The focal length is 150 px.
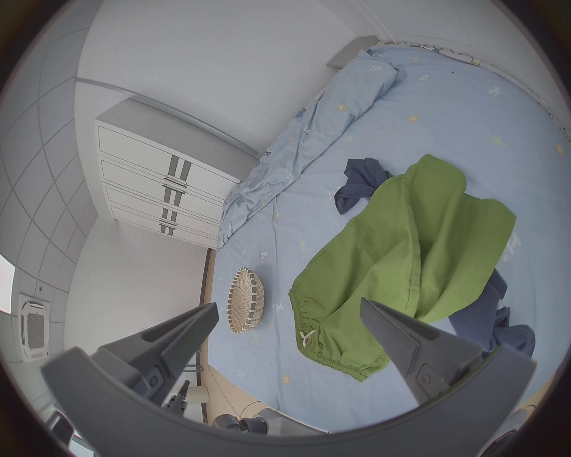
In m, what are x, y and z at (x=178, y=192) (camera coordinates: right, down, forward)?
(-1.084, -0.376, 1.363)

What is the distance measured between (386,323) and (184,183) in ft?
5.452

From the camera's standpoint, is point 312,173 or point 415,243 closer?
point 415,243

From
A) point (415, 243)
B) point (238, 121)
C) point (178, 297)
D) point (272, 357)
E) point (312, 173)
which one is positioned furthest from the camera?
point (178, 297)

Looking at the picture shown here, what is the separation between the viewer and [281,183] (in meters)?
0.725

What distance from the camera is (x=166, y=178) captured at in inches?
47.19

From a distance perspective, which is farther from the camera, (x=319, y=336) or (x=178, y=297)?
(x=178, y=297)

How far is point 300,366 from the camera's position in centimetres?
34.4

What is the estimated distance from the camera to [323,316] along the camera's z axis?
1.114 feet

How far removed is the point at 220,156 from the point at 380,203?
1.444 metres

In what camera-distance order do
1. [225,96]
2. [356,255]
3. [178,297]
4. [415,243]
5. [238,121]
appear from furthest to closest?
[178,297]
[238,121]
[225,96]
[356,255]
[415,243]

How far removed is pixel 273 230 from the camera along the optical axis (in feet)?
2.235

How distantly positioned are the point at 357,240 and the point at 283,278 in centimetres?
29.0

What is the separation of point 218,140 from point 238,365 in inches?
72.11

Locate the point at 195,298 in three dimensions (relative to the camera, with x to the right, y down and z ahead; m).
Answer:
(-1.804, 1.403, 2.695)

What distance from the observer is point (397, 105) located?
342 mm

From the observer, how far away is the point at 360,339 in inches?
8.69

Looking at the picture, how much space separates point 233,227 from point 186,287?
2.532m

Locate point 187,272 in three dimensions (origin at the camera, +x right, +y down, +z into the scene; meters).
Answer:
(-1.971, 0.891, 2.737)

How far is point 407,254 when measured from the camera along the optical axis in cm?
18.5

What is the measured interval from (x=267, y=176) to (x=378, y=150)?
53.6 centimetres

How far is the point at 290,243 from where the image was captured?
0.564m

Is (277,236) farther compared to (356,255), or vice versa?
(277,236)
